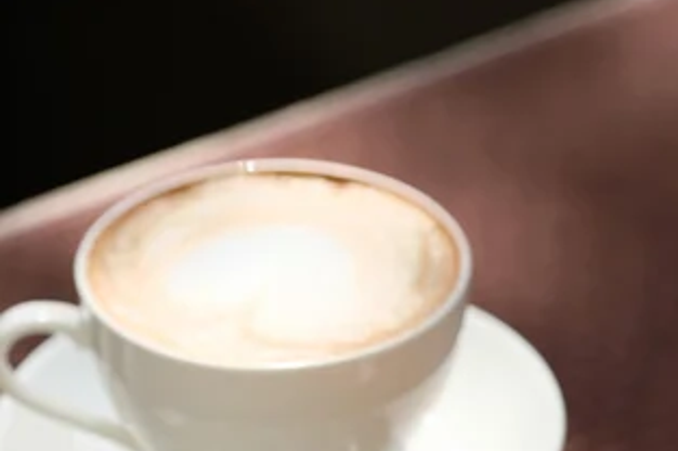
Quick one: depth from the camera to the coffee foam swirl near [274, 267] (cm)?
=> 77.0 centimetres
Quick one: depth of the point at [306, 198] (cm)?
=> 79.4 centimetres
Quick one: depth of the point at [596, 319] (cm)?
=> 85.2 centimetres
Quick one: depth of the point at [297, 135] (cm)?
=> 93.3 centimetres
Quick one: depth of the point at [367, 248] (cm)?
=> 77.5 centimetres
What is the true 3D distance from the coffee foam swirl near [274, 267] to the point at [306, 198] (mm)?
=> 34 millimetres
